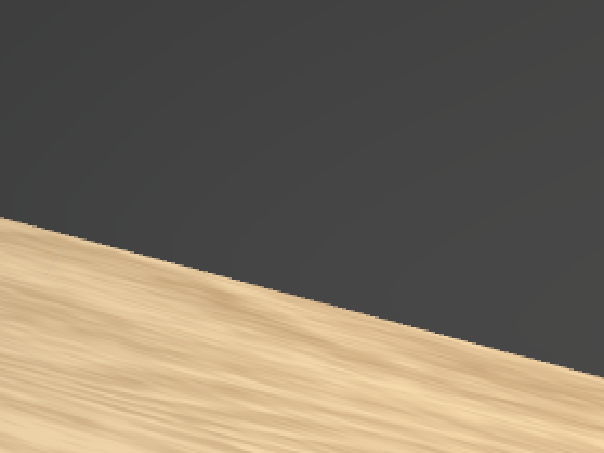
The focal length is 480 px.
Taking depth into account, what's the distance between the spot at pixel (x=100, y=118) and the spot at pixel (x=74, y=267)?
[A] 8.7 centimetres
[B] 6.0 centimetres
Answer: [A] 8.7 centimetres
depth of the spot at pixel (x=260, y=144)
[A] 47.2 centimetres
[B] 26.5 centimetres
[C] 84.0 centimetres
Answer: [B] 26.5 centimetres
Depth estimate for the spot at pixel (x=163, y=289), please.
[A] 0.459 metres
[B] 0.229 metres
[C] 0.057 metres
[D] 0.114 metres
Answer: [B] 0.229 metres
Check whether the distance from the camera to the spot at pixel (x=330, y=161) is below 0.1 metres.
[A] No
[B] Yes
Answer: [A] No
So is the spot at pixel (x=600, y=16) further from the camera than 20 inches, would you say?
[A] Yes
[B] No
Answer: [B] No
